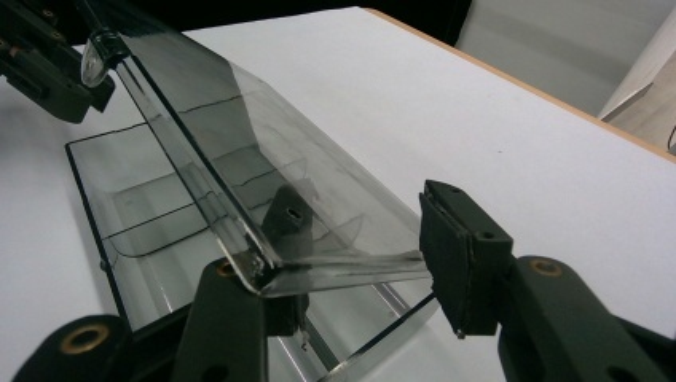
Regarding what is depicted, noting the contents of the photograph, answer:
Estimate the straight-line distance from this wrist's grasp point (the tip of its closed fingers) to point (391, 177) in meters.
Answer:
0.15

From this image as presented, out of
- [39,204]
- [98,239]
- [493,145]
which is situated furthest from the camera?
[493,145]

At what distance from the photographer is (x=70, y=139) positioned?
10.25 inches

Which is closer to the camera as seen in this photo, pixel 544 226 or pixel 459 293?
pixel 459 293

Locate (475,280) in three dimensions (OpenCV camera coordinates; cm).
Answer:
(2.9, 1.9, 7.2)

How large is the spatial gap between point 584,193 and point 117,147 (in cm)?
33.2

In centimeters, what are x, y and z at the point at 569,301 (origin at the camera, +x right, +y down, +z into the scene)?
(4.1, 1.9, 6.0)

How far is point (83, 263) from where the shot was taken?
0.19 meters

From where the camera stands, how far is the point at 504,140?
1.023 ft

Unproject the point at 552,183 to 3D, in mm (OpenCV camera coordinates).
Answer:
(171, -5, 274)

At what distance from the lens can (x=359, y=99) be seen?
341 millimetres

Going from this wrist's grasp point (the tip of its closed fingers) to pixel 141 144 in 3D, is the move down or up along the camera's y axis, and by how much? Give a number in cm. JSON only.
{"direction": "up", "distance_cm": 3.5}

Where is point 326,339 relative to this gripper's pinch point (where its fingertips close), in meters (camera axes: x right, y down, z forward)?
(-0.014, 0.067, 0.058)

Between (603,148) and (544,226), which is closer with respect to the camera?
(544,226)

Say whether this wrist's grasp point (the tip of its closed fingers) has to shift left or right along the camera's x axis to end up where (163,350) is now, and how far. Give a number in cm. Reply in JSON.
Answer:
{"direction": "left", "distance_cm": 3.9}

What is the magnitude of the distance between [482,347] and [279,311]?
148mm

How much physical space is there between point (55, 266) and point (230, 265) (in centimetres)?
17.7

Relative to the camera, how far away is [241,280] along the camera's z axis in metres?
0.07

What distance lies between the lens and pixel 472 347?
0.572 feet

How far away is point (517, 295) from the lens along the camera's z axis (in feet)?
0.22

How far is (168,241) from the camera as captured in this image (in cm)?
20.1

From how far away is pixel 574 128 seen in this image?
1.108 feet

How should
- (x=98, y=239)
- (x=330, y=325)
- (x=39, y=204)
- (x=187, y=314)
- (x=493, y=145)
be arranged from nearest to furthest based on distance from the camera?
(x=187, y=314)
(x=98, y=239)
(x=330, y=325)
(x=39, y=204)
(x=493, y=145)

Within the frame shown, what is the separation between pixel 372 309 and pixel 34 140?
27.3 cm

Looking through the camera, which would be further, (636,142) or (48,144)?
(636,142)

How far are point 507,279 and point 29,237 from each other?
0.25m

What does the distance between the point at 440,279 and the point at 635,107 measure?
2.25 metres
